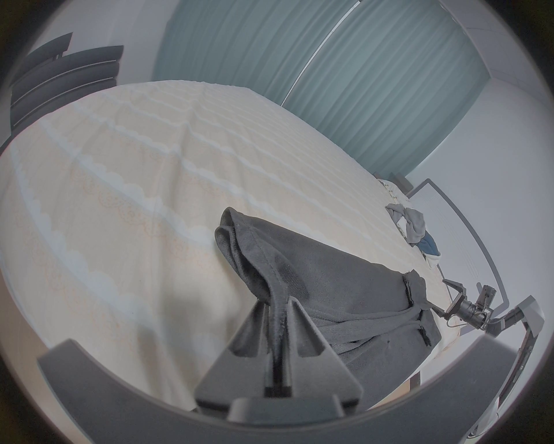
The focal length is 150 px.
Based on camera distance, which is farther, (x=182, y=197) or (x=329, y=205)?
(x=329, y=205)

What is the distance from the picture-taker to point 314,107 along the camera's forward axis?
46.68 inches

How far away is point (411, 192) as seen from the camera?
4.340 feet

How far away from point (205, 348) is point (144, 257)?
7.6 centimetres

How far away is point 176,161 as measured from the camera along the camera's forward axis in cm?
15.0

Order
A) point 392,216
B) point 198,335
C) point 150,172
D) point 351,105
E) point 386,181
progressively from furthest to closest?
1. point 386,181
2. point 351,105
3. point 392,216
4. point 150,172
5. point 198,335

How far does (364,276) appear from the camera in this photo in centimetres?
19.1

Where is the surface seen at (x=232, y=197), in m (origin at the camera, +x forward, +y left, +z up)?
(0.168, 0.050, 0.029)

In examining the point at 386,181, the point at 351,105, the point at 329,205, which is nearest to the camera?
the point at 329,205

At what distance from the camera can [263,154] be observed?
27.3 centimetres

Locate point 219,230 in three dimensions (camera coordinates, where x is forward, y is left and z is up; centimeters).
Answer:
(11.7, 4.6, -0.7)

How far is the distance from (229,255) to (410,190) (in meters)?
2.028

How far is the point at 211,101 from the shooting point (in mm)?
341

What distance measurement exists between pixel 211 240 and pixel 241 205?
0.057 metres

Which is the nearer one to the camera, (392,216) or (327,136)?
(392,216)

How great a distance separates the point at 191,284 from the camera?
0.310 ft

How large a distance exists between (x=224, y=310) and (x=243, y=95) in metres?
0.919

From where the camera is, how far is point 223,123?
27.5 centimetres

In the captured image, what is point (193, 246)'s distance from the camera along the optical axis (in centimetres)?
11.3

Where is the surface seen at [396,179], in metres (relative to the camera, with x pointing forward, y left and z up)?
(1.510, -1.496, 0.536)

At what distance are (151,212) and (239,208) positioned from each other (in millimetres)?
88

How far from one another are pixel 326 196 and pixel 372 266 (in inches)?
6.54

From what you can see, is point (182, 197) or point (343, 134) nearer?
point (182, 197)
